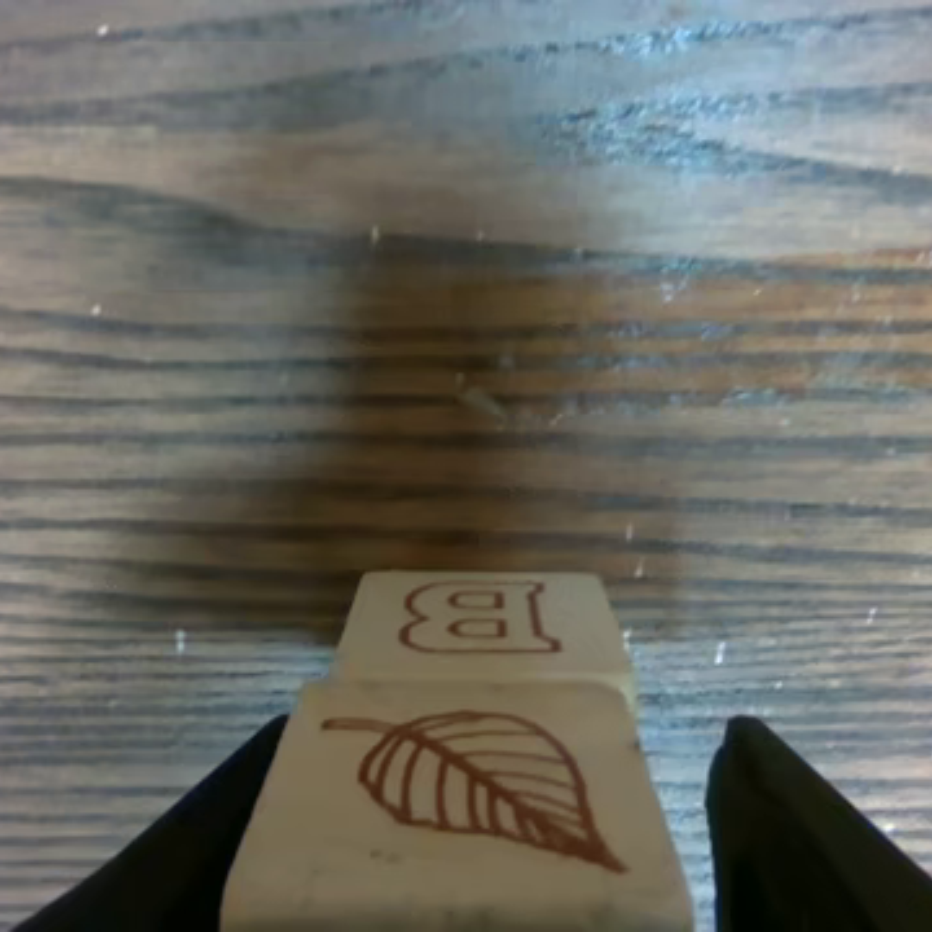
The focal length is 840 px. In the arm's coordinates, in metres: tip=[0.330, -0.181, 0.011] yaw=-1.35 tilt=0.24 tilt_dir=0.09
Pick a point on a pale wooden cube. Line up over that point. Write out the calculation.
Pale wooden cube: at (456, 814)
Spot straight below the gripper: (486, 688)
Error right in the picture ≈ -0.003 m
Error up in the picture ≈ 0.014 m (measured in the arm's xy plane; from this camera angle, the point appears below the landing spot)
Picture right, in the arm's axes = (cos(yaw), sin(yaw)) = (cos(-1.35), sin(-1.35)) = (0.219, -0.976)
Picture up, in the arm's axes = (-sin(yaw), cos(yaw)) = (0.976, 0.219)
Move = error right * picture right + error up * picture up = -0.003 * (0.219, -0.976) + 0.014 * (0.976, 0.219) = (0.013, 0.006) m
Goal = tip + move = (0.330, -0.181) + (0.013, 0.006) = (0.343, -0.175) m
Distance to move = sqrt(0.013^2 + 0.006^2) = 0.014 m
Lined up before moving (within 0.02 m)? 0.014 < 0.02, so yes
